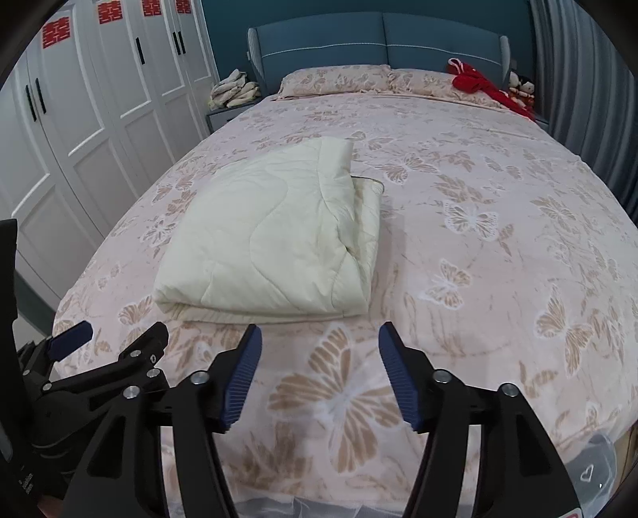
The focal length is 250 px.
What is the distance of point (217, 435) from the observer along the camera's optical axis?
0.197 meters

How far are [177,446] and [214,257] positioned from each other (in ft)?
0.670

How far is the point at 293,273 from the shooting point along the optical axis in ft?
0.703

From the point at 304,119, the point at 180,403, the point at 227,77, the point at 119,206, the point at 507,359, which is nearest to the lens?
the point at 180,403

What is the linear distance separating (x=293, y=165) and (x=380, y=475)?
0.359 meters

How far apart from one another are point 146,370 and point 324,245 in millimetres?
168

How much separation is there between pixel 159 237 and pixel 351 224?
42.0 cm

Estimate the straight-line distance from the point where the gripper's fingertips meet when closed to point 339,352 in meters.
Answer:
0.133

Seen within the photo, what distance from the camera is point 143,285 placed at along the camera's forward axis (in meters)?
0.348

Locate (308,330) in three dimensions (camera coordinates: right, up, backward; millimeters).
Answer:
(-14, -70, -271)

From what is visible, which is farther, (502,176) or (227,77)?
(227,77)

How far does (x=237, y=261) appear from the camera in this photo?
0.730ft

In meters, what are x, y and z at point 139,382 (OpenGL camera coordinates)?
(-0.079, -0.050, -0.078)

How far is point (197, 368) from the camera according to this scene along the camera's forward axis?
0.812 feet

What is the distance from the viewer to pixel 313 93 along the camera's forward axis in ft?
3.833

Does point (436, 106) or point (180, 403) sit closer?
point (180, 403)

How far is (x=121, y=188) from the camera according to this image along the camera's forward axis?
0.973m

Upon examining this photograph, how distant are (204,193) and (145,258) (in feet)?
0.712

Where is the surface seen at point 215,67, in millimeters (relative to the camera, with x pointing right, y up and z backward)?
(-924, 1773, -1495)

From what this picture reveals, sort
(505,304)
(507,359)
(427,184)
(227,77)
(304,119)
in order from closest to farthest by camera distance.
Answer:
(507,359) → (505,304) → (427,184) → (304,119) → (227,77)

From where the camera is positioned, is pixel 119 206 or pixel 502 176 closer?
pixel 502 176

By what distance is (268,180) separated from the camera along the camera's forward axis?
0.918 feet

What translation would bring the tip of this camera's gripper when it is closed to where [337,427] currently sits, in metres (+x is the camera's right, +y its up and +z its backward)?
(0.015, -0.113, -0.068)

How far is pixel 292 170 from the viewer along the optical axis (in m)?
0.288

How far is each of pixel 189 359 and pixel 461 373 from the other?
30.9 cm

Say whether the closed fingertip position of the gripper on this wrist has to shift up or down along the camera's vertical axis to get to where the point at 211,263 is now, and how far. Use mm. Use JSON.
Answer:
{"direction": "up", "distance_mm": 40}

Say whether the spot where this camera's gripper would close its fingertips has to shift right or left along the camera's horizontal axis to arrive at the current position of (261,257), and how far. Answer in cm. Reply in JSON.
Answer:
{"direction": "left", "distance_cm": 5.4}
